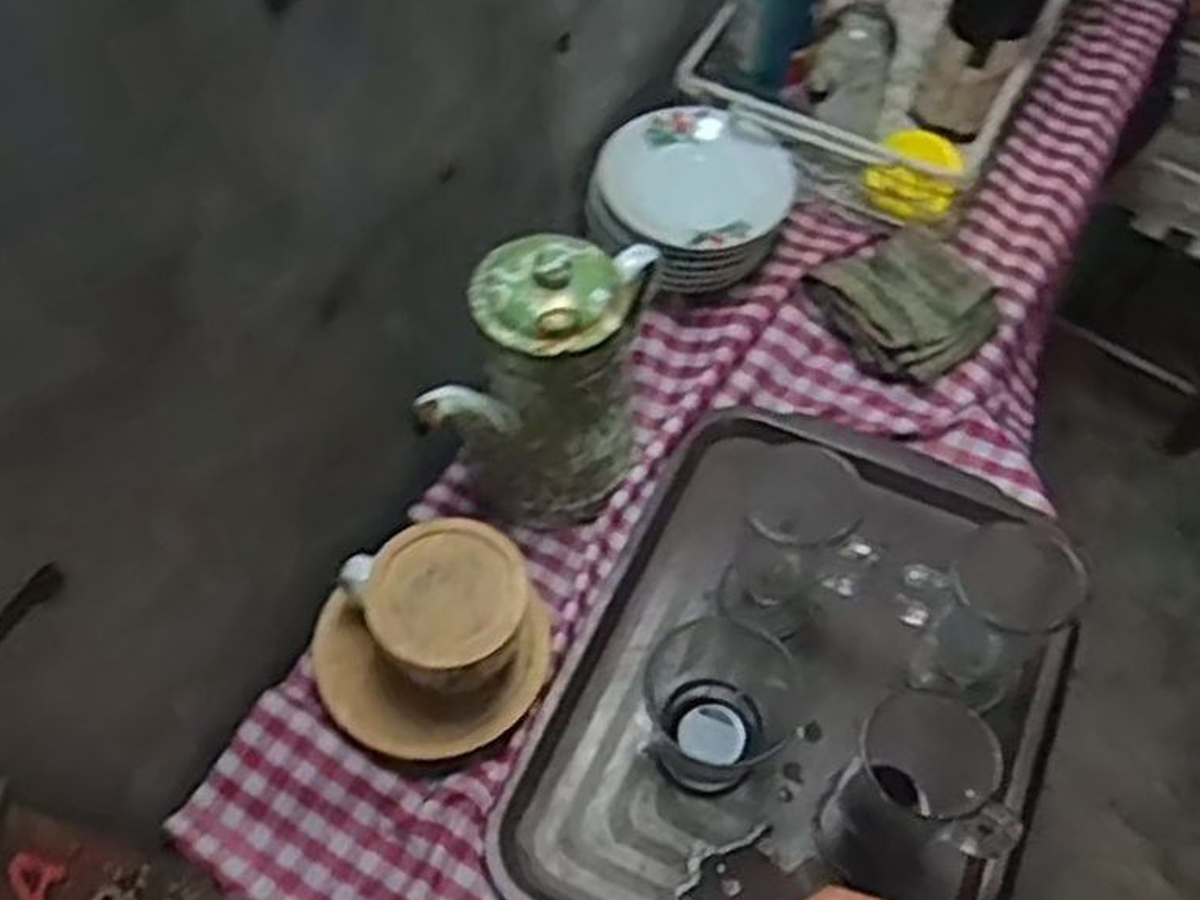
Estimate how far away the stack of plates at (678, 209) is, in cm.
89.0
